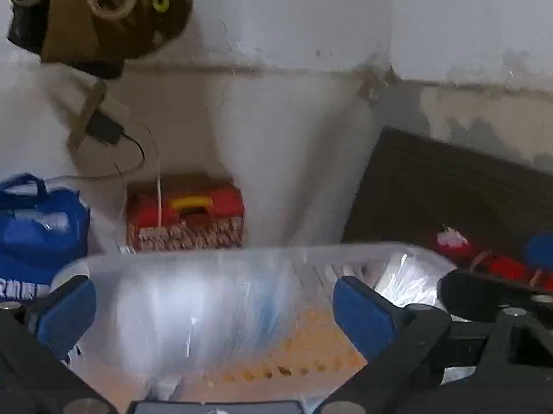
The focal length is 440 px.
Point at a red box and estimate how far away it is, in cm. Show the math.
Pixel: (185, 216)
Edges: (127, 219), (244, 215)
Size in the image = √((244 - 127)² + (219 - 215)²) = 117 px
Actual size ≈ 27.1 cm
Distance = focal length × actual size / size in the image = 440 × 27.1 / 117 = 101.9 cm
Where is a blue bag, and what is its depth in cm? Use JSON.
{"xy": [16, 236], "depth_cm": 66.2}
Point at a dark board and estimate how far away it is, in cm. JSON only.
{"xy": [505, 201], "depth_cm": 85.4}
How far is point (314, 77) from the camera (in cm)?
107.2
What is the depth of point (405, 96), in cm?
116.1
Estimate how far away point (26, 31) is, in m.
0.541
